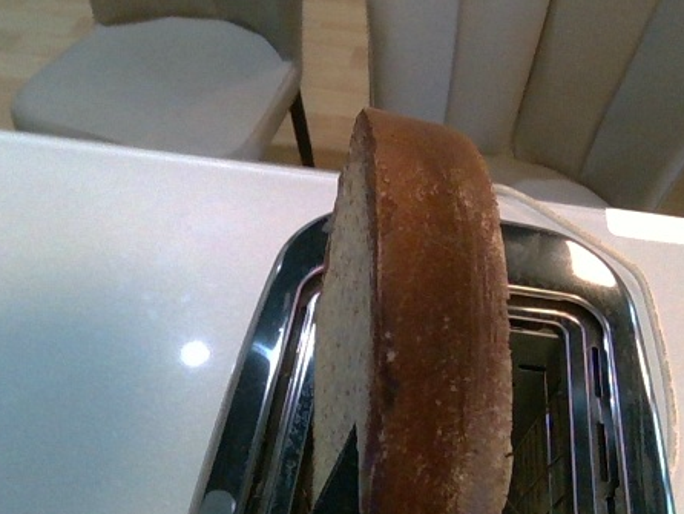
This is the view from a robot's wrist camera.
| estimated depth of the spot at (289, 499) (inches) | 7.4 |
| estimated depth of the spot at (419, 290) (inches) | 2.9 |
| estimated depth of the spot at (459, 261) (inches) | 3.0 |
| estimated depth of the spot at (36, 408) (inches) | 16.1 |
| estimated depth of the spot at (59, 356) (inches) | 17.1 |
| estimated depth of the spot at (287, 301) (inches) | 9.2 |
